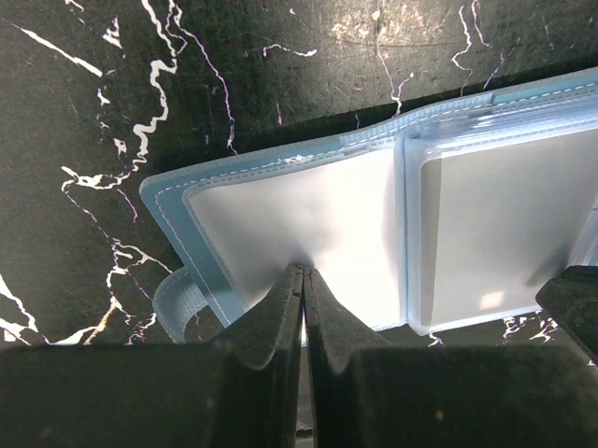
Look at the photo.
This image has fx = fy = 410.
Not the pixel distance, the real one: how far is the point at column 15, row 216 from the point at column 7, row 152?
1) 2.3 centimeters
2) 4.1 centimeters
1)
Not the pixel distance, the real one: how far is the point at column 462, row 30 from the point at column 401, row 182?
1) 14.8 centimeters
2) 2.4 centimeters
3) 4.4 centimeters
4) 8.0 centimeters
3)
Not the pixel distance, the real one: how far is the point at column 366, row 315 from the point at column 395, row 312?
1.2 centimeters
Camera-to-point at column 366, row 315 range?
1) 35.1 centimeters
2) 16.5 centimeters
3) 51.2 centimeters
4) 24.1 centimeters
2)
From where the camera stands, is the point at column 395, row 312 or the point at column 462, row 30 closer?
1) the point at column 395, row 312
2) the point at column 462, row 30
2)
Check whether the distance from the camera to the point at column 7, row 152 is below 20 centimeters.
1) No
2) Yes
2)
Is the point at column 401, row 182 nearer than 30 centimeters to the camera or not?
1) Yes
2) No
1)
